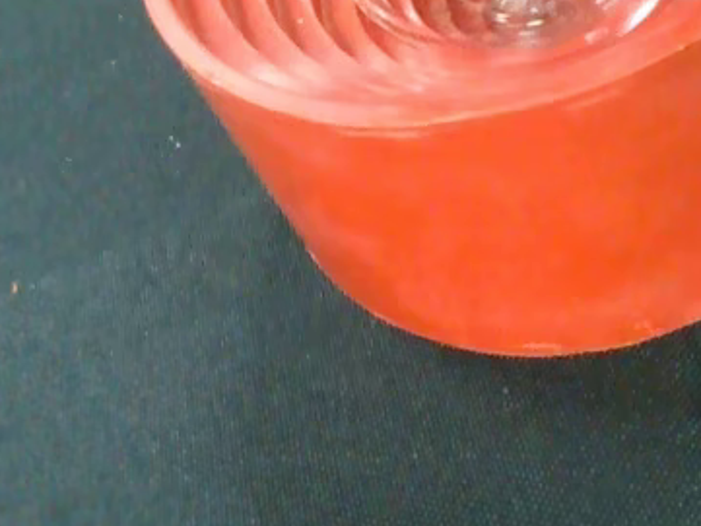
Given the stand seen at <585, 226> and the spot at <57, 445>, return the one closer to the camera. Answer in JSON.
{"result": "stand seen at <585, 226>"}
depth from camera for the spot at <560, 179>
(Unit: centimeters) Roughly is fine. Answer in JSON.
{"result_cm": 13}
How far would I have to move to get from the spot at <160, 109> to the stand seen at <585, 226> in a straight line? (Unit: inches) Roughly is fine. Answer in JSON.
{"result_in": 4}
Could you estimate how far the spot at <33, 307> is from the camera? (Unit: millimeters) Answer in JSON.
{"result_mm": 195}
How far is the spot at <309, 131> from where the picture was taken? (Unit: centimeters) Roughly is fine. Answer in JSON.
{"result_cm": 13}
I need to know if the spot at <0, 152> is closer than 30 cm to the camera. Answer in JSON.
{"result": true}
